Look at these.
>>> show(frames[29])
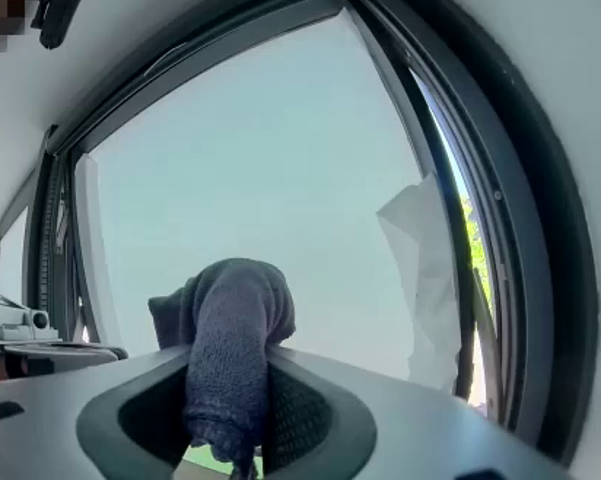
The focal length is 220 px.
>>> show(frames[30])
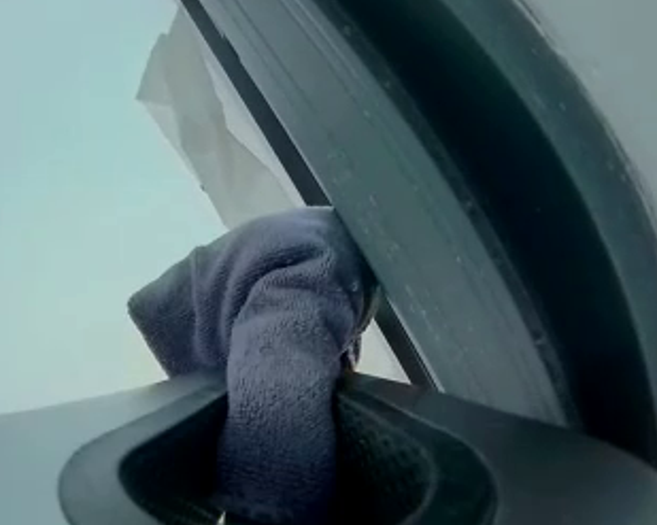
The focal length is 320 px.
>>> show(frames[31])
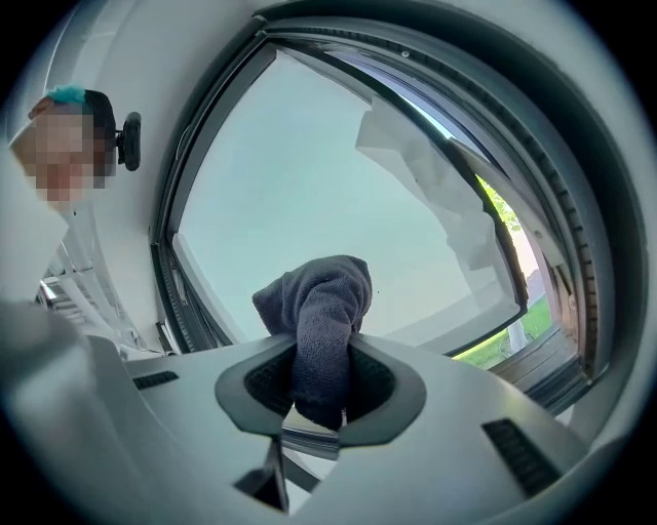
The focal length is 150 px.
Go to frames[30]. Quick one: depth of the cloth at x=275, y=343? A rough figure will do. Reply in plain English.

Around 3 inches.

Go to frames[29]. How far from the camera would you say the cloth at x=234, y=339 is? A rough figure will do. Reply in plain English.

About 3 inches from the camera.

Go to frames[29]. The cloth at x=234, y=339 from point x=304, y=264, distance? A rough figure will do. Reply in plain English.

Around 11 inches, point to point.

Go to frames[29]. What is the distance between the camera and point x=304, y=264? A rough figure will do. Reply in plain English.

Somewhere near 14 inches.

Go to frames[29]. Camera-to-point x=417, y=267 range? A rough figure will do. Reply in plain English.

Roughly 11 inches.

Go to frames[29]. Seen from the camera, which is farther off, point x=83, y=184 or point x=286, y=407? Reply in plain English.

The more distant is point x=83, y=184.

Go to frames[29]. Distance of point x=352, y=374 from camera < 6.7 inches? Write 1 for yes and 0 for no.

1

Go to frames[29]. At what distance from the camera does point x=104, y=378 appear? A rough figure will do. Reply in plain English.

2 inches or so.

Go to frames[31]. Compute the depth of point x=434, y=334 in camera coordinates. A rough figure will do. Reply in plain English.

I'd say 10 inches.

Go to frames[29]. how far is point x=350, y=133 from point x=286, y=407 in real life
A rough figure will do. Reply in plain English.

Looks like 14 inches.

